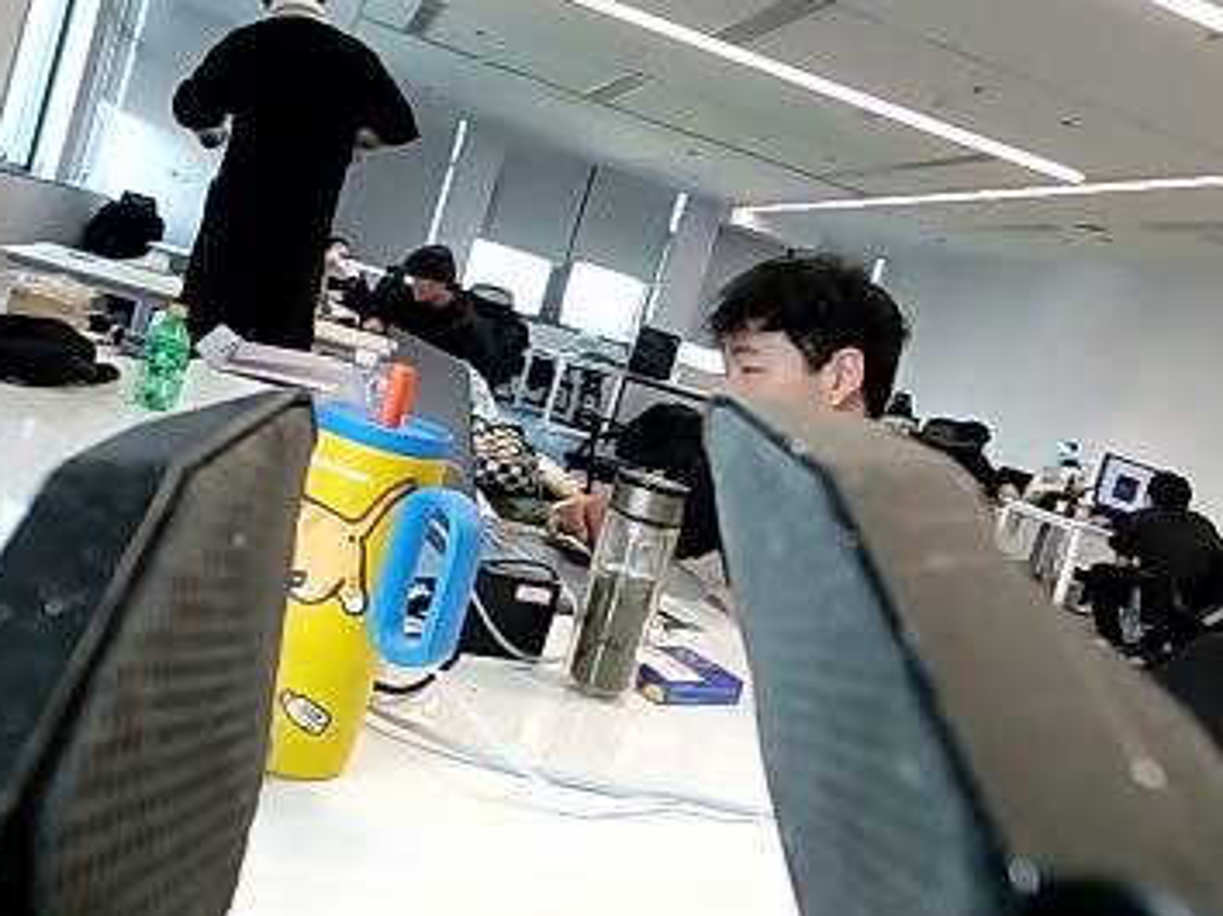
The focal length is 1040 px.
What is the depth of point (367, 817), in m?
0.564
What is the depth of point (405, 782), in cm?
61.5
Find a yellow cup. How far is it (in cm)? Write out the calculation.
Position in the image: (374, 499)
Edges: (347, 763), (411, 420)
Size in pixels = √((411 - 347)² + (763 - 420)²) = 349 px
Real size ≈ 20.5 cm
Depth = focal length × real size / size in pixels = 1040 × 20.5 / 349 = 61.1 cm
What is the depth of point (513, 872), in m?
0.548
